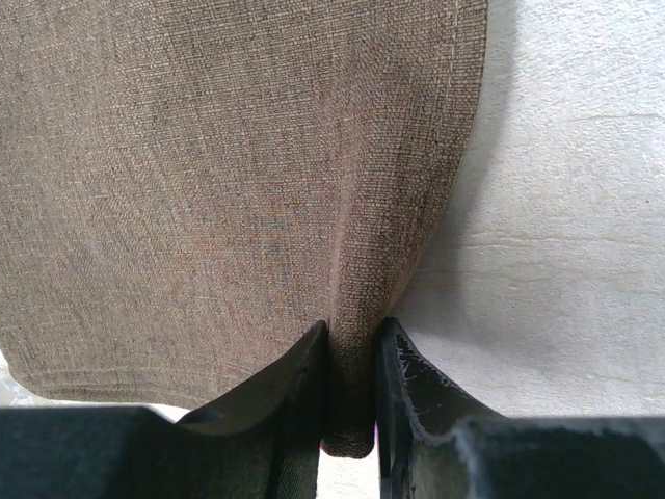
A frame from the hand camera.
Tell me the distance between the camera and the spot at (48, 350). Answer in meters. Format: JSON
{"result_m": 0.229}

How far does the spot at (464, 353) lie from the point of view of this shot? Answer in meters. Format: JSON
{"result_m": 0.145}

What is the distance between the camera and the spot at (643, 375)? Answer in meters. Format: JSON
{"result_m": 0.121}

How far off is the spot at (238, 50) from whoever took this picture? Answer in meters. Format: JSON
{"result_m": 0.140}

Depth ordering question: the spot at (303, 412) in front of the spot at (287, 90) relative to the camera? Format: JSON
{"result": true}

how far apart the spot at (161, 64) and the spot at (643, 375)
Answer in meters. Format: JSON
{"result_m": 0.178}

